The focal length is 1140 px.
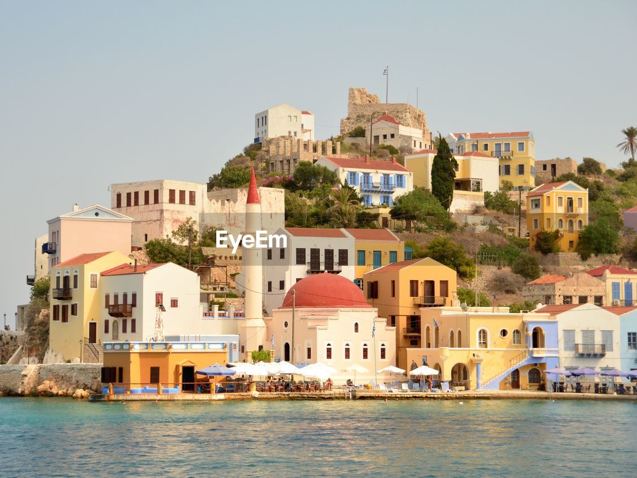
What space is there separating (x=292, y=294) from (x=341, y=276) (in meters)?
3.55

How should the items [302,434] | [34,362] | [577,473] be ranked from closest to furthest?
[577,473], [302,434], [34,362]

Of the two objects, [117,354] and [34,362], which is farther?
[34,362]

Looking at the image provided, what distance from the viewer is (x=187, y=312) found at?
6437 cm

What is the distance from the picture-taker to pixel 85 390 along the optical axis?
61.6 metres

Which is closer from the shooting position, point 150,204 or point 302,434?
point 302,434

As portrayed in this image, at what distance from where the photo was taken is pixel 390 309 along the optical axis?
226ft

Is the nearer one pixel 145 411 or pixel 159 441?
pixel 159 441

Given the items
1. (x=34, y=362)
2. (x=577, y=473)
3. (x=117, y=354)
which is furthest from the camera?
(x=34, y=362)

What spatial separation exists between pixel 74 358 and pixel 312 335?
1396 centimetres

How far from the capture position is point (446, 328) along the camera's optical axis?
64514 mm

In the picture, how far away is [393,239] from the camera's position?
245 ft

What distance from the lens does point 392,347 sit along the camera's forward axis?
65.9 m

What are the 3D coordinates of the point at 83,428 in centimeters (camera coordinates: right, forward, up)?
(-992, 4809, -801)

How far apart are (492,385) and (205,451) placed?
2345cm

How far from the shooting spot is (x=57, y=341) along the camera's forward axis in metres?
67.2

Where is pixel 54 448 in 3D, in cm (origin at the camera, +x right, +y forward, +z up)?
(-1005, 4340, -798)

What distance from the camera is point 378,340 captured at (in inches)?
2570

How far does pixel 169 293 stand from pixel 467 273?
75.0ft

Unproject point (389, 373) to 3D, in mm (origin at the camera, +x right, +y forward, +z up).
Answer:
(4039, 64982, -7647)

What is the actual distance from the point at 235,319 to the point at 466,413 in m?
18.1

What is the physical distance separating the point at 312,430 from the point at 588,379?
20.9m

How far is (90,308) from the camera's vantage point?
6537cm
